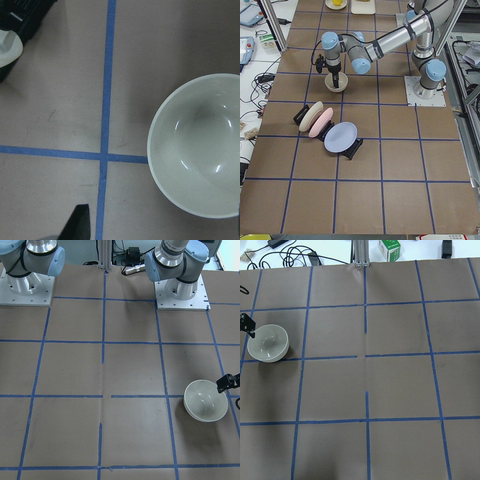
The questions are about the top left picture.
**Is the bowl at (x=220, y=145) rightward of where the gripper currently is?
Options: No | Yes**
Yes

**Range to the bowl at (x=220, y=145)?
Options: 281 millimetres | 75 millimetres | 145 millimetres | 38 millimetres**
281 millimetres

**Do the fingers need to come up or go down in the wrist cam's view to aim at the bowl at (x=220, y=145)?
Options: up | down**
up

